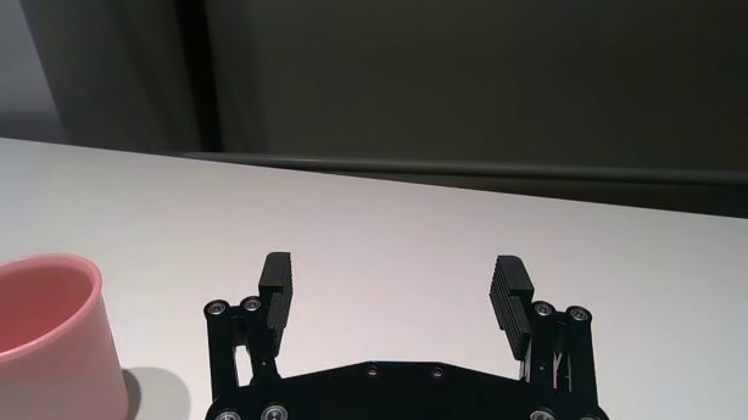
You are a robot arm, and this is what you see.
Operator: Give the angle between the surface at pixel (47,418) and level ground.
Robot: 84°
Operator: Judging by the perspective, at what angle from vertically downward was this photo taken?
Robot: 59°
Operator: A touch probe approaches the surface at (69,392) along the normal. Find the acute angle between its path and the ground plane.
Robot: 5°
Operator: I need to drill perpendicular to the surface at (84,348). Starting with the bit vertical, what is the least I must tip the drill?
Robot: 85°
